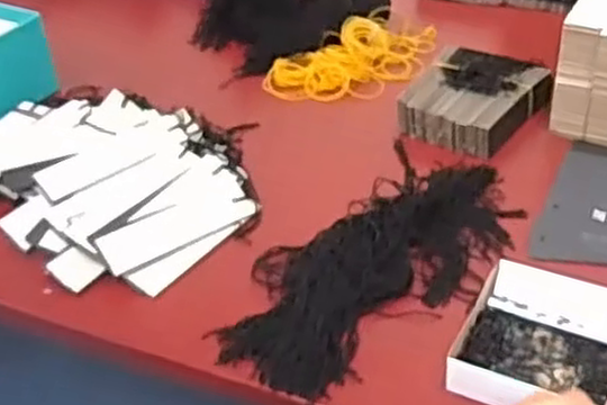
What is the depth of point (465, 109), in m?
0.765
